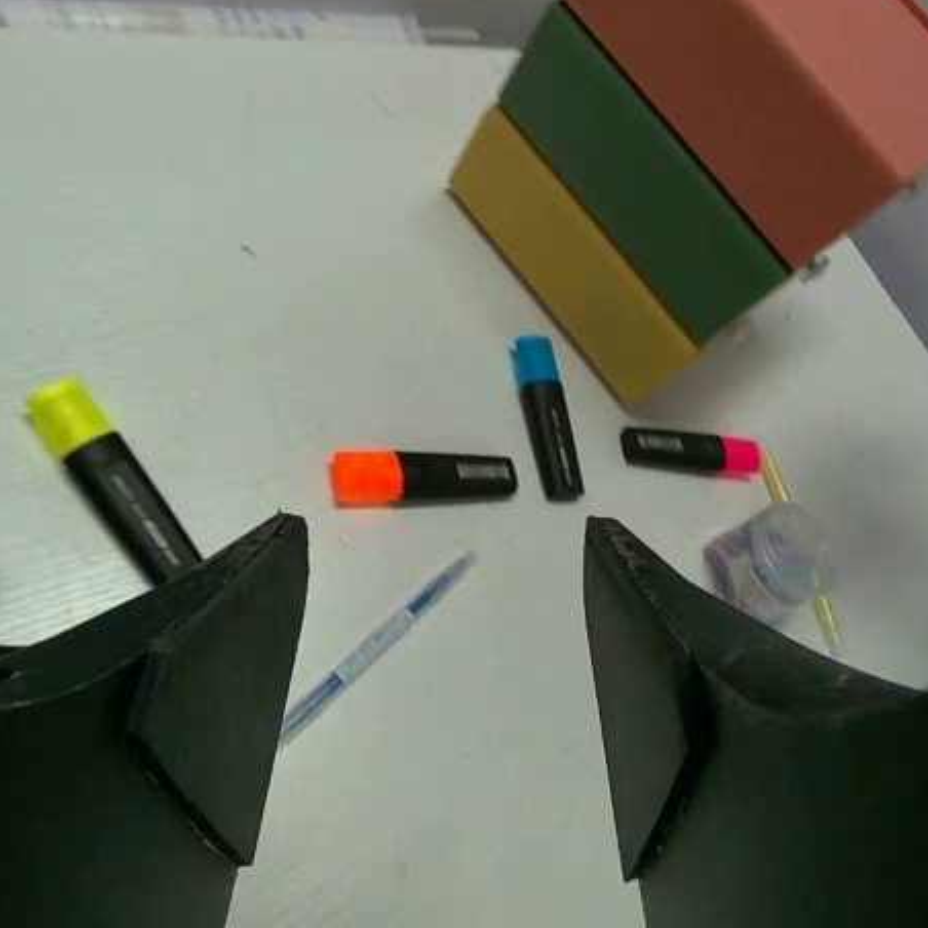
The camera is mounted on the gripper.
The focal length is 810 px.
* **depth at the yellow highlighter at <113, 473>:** 35 centimetres
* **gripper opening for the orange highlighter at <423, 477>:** 3 centimetres
